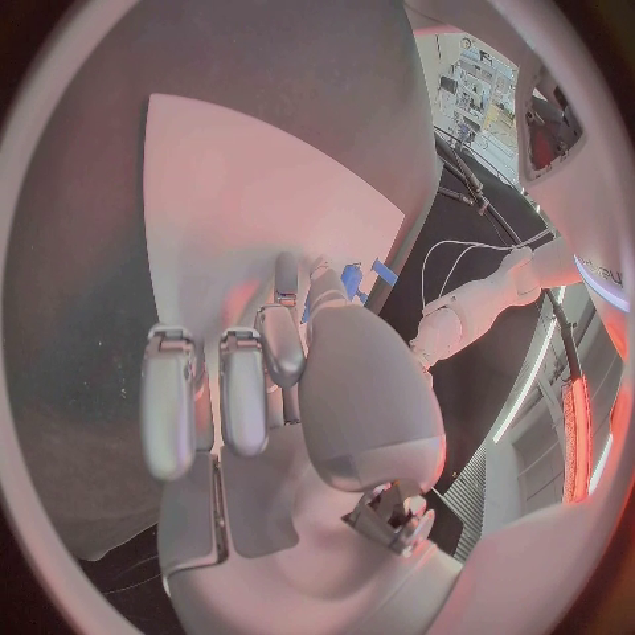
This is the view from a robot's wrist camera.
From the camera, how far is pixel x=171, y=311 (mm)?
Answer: About 78 mm
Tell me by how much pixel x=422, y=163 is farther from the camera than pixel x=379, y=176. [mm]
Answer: About 91 mm
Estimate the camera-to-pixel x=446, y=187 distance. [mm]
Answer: About 530 mm
